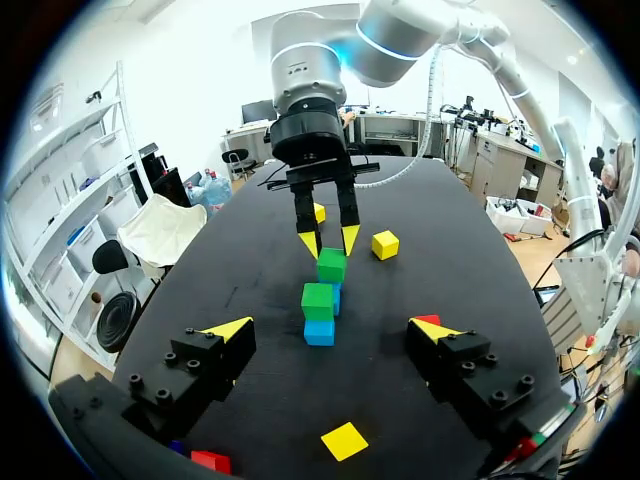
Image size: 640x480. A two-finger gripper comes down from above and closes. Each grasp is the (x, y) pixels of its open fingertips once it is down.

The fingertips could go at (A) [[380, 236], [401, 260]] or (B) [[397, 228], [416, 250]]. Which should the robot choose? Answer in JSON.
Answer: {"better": "A", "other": "misses"}

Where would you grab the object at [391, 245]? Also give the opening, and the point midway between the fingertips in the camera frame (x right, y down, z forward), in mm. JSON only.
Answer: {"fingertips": [[366, 255], [401, 244]], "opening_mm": 65, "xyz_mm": [89, 9, 331]}

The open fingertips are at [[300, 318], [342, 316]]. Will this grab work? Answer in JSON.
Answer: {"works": true}

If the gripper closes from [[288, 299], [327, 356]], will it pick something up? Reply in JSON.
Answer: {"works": false, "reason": "slips"}

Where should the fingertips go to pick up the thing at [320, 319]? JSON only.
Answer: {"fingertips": [[296, 316], [345, 316]]}

